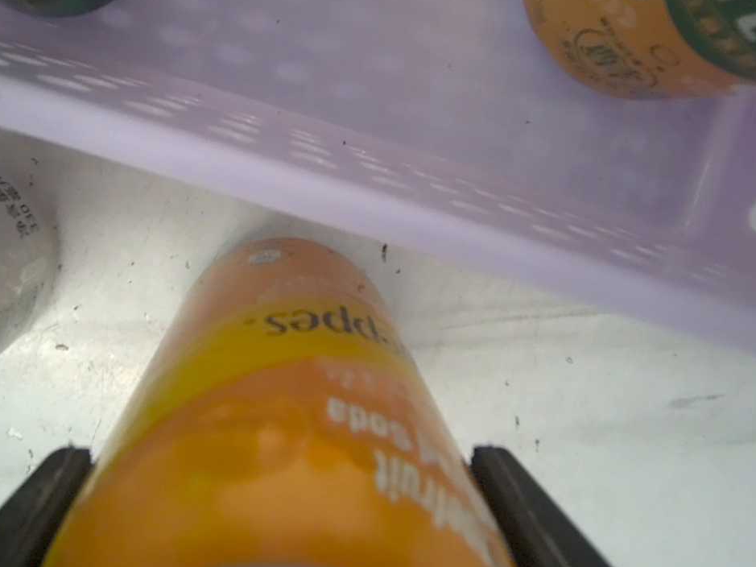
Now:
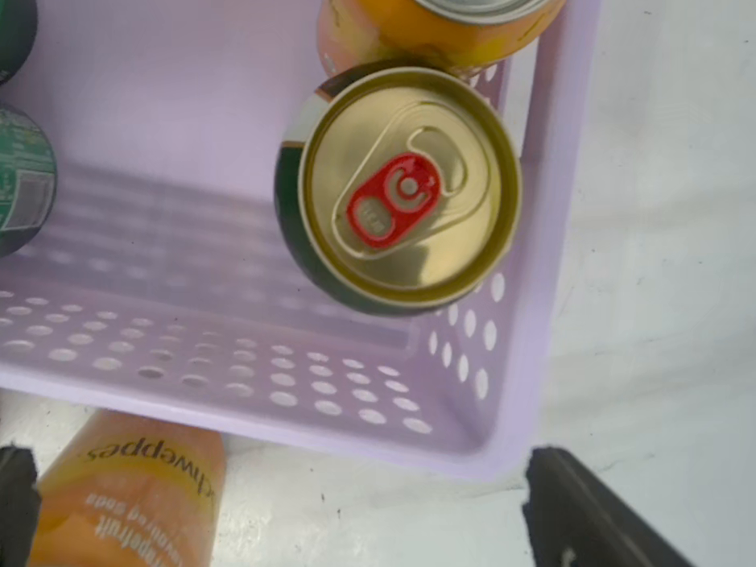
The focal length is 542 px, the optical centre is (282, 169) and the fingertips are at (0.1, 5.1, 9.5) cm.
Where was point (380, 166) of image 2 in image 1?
out of view
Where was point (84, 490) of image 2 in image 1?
[306, 389]
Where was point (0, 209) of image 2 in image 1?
out of view
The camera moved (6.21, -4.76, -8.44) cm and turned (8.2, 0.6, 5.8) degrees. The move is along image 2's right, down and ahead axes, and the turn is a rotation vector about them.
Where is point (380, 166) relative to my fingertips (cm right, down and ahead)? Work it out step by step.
Match in image 1: out of view, so can't triangulate
Estimated depth ≈ 13.3 cm
Right of the camera = (x - centre x) * depth / focal length = (380 - 282) * 13.3 / 542 = 2.4 cm
Down from the camera = (y - centre y) * depth / focal length = (166 - 169) * 13.3 / 542 = -0.1 cm
Offset = (right, down, depth) - fingertips = (2.4, -0.1, 13.3) - (0.1, 5.1, 9.5) = (2.3, -5.2, 3.8) cm
Between the fingers? no
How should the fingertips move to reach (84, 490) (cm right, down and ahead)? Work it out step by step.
Match in image 1: (306, 389)
Lens distortion: small
Without the rotation = (306, 389) rotated by (-8.2, -0.6, -5.8) degrees = (330, 482)
Disparity in x = 330 - 84 = 246 px
Pixels from centre = 330 - 282 = 48 px
Depth = (focal length * move right - pixels from centre * move ahead) / disparity = (542 * 6.21 - 48 * (-8.44)) / 246 = (3365.82 - (-405.12)) / 246 = 3770.94 / 246 = 15.3 cm
Right of the camera ≈ -5.6 cm
Down from the camera ≈ 8.4 cm
Offset = (right, down, depth) - fingertips = (-5.6, 8.4, 15.3) - (0.1, 5.1, 9.5) = (-5.7, 3.3, 5.8) cm
Between the fingers? no
